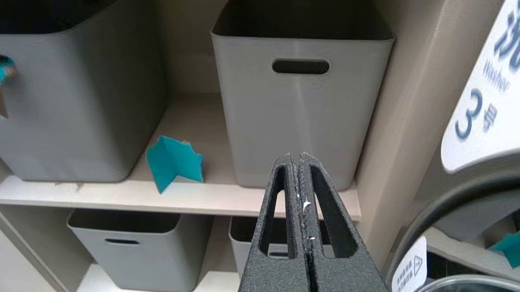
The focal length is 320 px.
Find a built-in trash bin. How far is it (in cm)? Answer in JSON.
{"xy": [146, 246], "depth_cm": 71.2}
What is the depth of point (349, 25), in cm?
68.1
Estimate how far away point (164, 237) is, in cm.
68.7
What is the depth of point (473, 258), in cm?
24.1
